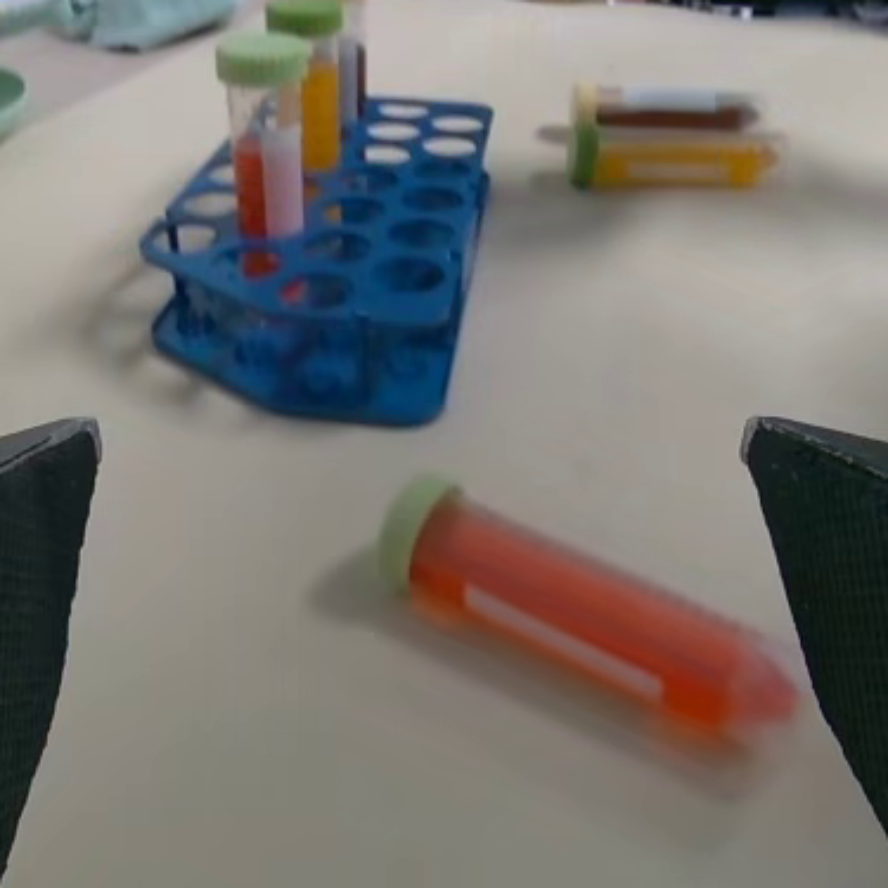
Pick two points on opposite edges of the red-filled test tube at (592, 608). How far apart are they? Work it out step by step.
True size ≈ 2.9 cm
Endpoints: (565, 665), (612, 569)
Size in the image = sqrt((612 - 565)^2 + (665 - 569)^2) = 107 px
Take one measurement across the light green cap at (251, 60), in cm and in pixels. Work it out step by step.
True size ≈ 3.3 cm
Endpoints: (216, 60), (306, 60)
Size in the image = 306 - 216 = 90 px
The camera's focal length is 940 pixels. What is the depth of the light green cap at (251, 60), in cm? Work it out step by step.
Distance from the camera = focal length * true size / size in the image = 940 * 3.3 / 90 = 34.5 cm
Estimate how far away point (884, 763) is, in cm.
7.8
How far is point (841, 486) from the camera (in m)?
0.083
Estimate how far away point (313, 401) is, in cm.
35.4
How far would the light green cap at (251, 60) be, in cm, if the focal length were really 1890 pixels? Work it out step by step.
Distance from the camera = focal length * true size / size in the image = 1890 * 3.3 / 90 = 69.3 cm
